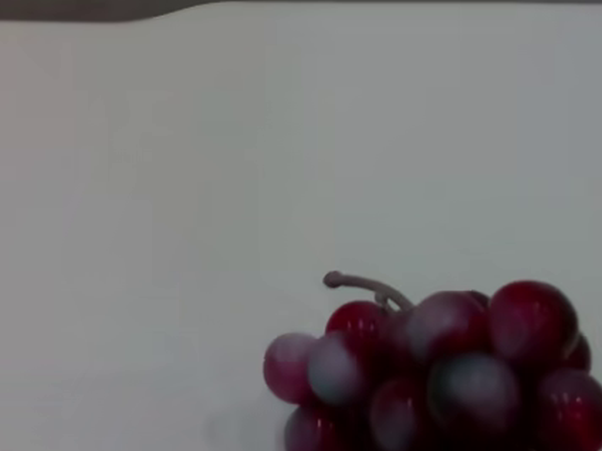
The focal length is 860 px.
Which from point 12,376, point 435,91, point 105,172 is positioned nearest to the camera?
point 12,376

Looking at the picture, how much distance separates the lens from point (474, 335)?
0.670 ft

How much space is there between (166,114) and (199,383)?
0.16 meters

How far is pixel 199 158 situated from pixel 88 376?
12.5 centimetres

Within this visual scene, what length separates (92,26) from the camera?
457mm

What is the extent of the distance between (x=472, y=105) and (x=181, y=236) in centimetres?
15.9

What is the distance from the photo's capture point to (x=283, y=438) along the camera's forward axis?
0.28 meters

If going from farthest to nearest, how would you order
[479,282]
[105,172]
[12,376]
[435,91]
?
1. [435,91]
2. [105,172]
3. [479,282]
4. [12,376]

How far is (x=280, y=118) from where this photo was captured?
40.5cm

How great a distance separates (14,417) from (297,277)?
11.5 cm

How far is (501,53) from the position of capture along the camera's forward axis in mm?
446

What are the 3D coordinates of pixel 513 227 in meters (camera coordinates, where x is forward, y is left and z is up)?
(0.355, -0.086, -0.001)

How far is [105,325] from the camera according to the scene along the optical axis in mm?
310

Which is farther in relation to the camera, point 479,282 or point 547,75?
point 547,75

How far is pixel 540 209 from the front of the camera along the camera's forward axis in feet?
1.19

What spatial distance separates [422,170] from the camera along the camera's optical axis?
380 mm

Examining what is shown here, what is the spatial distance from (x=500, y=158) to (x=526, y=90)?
55 mm

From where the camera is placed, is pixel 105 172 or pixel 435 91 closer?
pixel 105 172

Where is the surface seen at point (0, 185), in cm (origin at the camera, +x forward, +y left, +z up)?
(36.6, 12.9, 1.7)

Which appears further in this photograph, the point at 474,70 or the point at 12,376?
the point at 474,70

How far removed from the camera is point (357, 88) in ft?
1.39

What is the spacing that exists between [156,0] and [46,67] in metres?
0.08

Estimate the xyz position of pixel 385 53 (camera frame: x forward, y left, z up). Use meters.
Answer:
(0.443, -0.043, 0.088)
